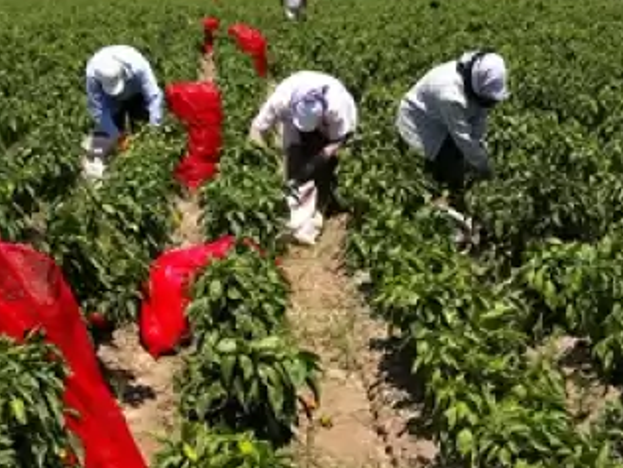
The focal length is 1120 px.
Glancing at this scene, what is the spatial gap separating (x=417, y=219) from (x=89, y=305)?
7.64 ft

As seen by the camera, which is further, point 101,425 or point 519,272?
point 519,272

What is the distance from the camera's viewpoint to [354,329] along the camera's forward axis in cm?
729

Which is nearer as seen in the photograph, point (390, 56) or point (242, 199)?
point (242, 199)

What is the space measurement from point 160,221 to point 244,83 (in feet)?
23.6

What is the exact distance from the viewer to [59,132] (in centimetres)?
978

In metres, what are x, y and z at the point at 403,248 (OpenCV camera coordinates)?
(0.56, 0.09, 6.99)

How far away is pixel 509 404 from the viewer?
14.7 feet

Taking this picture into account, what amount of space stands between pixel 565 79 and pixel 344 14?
16459mm

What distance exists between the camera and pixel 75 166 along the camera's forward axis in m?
9.45

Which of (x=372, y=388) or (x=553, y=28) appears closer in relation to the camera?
(x=372, y=388)

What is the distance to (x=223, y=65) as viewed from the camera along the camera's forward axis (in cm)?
1676

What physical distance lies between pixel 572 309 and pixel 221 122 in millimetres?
5970

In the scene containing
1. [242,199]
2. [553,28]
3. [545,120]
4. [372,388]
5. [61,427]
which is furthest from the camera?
[553,28]

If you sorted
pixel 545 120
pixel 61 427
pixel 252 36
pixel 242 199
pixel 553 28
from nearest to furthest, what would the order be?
pixel 61 427 < pixel 242 199 < pixel 545 120 < pixel 252 36 < pixel 553 28

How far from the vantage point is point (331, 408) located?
622 cm

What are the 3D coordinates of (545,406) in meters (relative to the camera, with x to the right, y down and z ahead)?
(0.93, 0.69, 4.52)

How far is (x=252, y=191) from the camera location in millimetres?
8241

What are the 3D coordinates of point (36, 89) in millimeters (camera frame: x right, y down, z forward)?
(-3600, -1890, 14557)

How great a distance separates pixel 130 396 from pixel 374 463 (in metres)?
1.54

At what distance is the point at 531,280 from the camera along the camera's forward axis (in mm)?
6377

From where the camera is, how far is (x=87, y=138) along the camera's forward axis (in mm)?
11132

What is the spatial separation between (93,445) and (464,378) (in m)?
1.62
